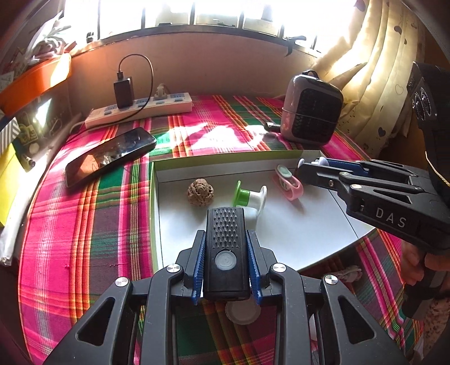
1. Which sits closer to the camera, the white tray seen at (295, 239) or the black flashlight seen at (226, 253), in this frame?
the black flashlight
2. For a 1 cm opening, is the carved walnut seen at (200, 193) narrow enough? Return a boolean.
false
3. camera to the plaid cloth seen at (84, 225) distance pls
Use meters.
0.153 m
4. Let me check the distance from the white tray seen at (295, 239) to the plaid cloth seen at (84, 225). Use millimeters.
245 mm
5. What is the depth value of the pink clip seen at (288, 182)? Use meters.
0.201 m
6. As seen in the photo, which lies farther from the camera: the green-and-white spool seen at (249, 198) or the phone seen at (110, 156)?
the phone
